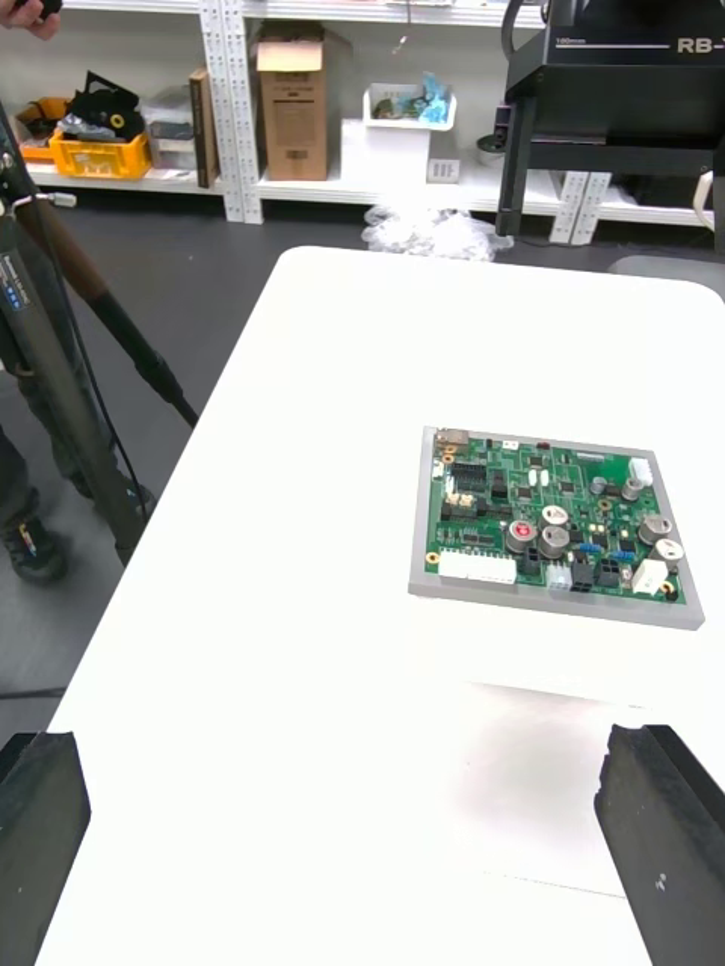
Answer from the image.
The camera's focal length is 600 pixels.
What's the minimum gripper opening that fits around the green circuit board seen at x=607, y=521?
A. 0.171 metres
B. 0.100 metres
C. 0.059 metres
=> A
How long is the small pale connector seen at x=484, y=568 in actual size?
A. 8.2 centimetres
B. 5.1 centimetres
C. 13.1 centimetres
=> B
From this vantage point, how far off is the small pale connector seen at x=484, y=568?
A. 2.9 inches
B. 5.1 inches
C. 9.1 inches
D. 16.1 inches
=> D
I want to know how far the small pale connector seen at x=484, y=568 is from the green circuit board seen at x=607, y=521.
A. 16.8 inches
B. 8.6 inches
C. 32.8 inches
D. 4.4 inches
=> D
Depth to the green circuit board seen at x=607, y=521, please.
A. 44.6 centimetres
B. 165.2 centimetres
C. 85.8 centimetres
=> A
